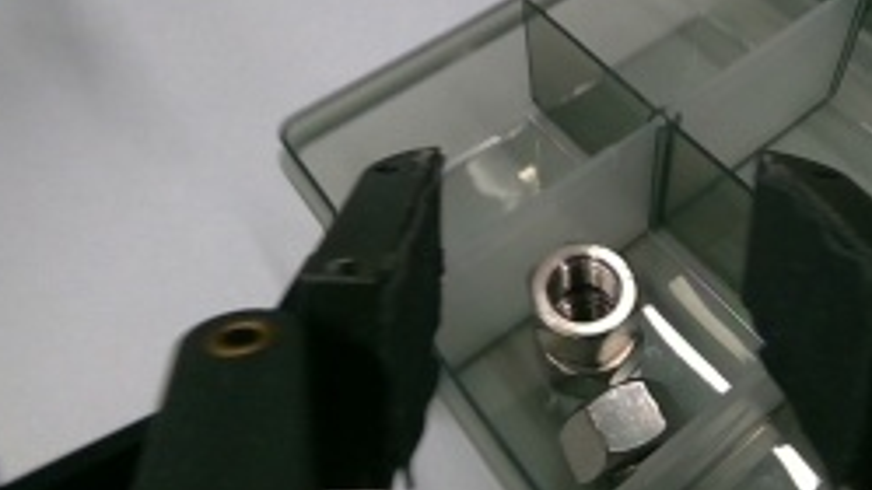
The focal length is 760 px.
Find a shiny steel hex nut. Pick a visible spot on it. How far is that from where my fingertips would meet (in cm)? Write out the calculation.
Where the fingertips would meet: pixel (580, 208), depth ≈ 11.2 cm
Shiny steel hex nut: pixel (611, 432), depth ≈ 14.3 cm
Forward = object depth − fingertip depth = 14.3 − 11.2 = 3.1 cm
Right of the fingertips ≈ 0.8 cm
Down from the fingertips ≈ 4.5 cm
Distance = √(forward² + right² + down²) = √(3.1² + 0.8² + 4.5²) = 5.5 cm
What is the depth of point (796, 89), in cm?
18.3
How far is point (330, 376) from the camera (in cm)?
7.3
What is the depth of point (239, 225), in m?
0.20
